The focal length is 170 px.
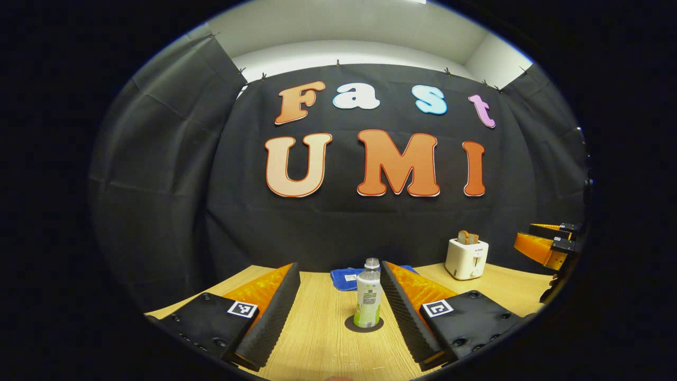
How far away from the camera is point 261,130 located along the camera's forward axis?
0.762 meters

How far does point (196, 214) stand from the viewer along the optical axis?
552 millimetres

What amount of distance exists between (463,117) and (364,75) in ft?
2.108

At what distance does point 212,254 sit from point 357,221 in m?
0.735

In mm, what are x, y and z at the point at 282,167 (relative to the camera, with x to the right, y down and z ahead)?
(-238, -122, 690)

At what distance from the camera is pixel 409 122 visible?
26.83 inches

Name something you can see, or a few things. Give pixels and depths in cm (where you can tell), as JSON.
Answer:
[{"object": "wooden table", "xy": [322, 343]}, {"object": "white toaster", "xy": [466, 258], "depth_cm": 42.4}, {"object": "water bottle", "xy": [367, 293]}, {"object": "dark round coaster", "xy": [365, 329]}]

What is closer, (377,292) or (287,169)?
(377,292)

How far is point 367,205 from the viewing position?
25.11 inches

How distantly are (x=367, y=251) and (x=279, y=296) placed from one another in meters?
0.607

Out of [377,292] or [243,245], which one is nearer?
[377,292]

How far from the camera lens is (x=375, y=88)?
76.1 centimetres

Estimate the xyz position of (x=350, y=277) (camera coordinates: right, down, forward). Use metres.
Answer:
(0.046, 0.368, 0.569)

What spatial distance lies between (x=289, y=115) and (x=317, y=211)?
57.8cm

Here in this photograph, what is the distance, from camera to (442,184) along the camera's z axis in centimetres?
62.4

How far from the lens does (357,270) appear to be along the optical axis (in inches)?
24.48

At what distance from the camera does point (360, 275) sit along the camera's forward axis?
278mm
